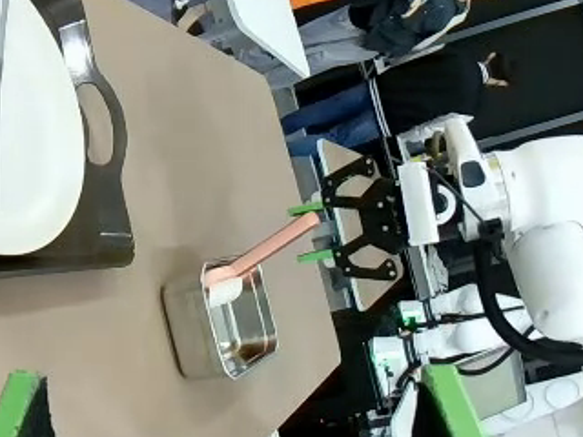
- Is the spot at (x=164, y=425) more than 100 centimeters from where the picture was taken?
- Nope
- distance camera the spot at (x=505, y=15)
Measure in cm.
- 418.7 centimeters
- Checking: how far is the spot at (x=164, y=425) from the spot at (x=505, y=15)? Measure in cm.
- 420.7 centimeters
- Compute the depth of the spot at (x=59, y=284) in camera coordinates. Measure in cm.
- 51.7 centimeters
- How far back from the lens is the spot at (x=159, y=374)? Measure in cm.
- 63.2 centimeters
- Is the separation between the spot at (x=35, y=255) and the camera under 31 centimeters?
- Nope
